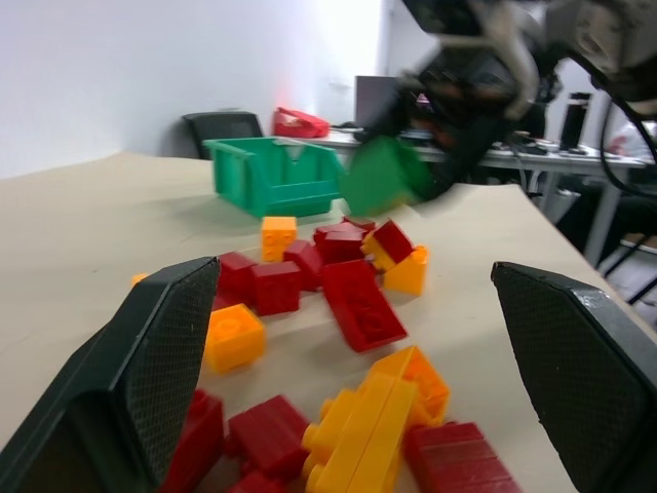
Who's closer to the camera, the point at (152,295) or the point at (419,279)?
the point at (152,295)
Who's closer to the camera, the point at (292,437) or the point at (194,384)?
the point at (194,384)
Who's closer to the camera, the point at (150,427) or the point at (404,299)?
the point at (150,427)
From this vantage point, how far off is the point at (185,479), in millimetres?
about 152mm
Compute the norm of the vector from the point at (194,384) to the point at (419,279). [millimetres]
about 257mm
how far is the point at (150,427) from the point at (292,437) in real life
[millimetres]
about 111mm
